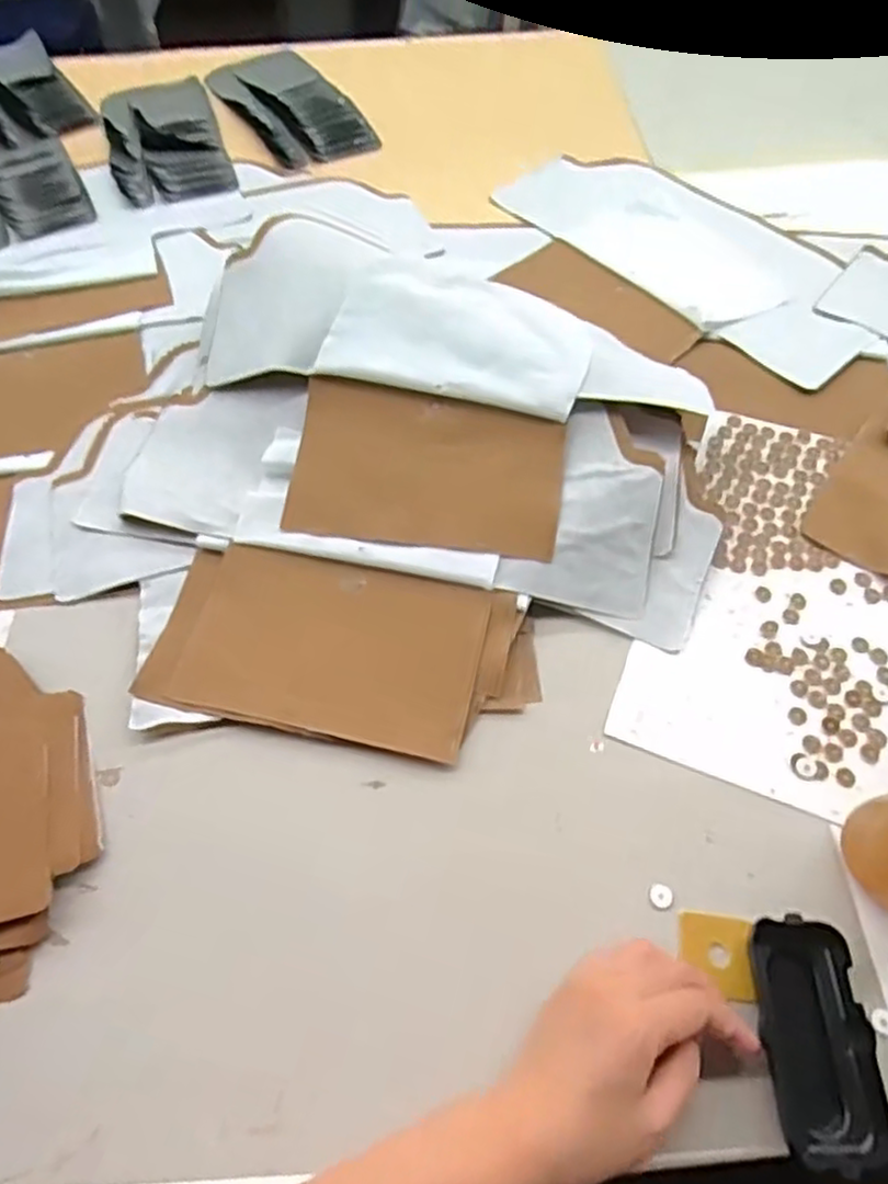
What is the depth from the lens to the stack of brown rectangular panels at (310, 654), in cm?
52.7
